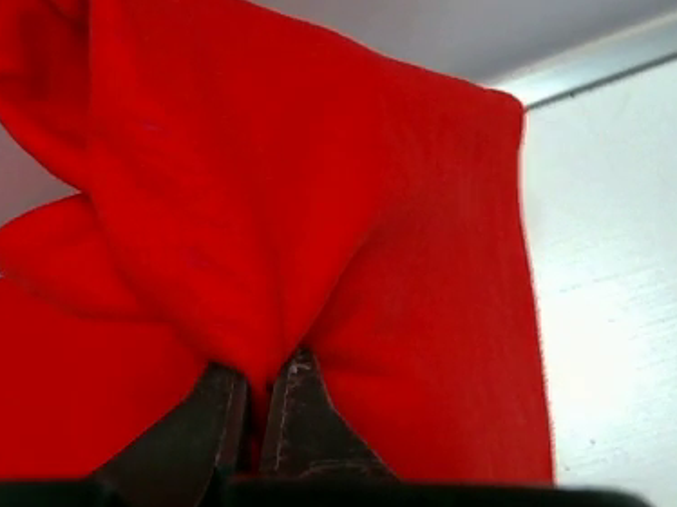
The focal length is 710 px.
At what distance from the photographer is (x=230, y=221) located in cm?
12.9

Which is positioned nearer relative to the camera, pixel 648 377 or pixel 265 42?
pixel 265 42

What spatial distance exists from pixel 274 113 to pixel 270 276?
35 millimetres

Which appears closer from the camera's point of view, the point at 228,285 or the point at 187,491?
the point at 187,491

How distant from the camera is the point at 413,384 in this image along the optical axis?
5.77 inches

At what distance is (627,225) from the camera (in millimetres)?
425

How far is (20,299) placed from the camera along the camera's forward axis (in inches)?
17.39

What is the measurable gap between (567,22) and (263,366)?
1.216 ft

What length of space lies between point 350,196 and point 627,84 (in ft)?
1.204

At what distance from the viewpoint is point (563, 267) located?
1.390ft

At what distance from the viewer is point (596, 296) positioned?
0.416 metres

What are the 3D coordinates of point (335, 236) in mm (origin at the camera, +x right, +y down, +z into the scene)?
(-1, -3, 135)

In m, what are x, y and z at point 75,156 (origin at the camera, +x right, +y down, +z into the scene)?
(-0.053, -0.019, 0.140)

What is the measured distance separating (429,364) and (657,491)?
296mm

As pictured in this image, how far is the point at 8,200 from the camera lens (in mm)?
409

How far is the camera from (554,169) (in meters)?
0.440

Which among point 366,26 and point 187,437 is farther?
point 366,26

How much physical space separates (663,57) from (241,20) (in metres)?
0.382

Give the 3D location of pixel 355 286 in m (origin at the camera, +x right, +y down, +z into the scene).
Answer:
(0.003, 0.007, 0.141)

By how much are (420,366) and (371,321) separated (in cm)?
1.6

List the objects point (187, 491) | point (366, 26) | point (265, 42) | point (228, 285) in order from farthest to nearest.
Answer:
point (366, 26)
point (265, 42)
point (228, 285)
point (187, 491)

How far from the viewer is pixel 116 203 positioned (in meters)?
0.130

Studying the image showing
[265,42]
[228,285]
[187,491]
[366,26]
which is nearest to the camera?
[187,491]
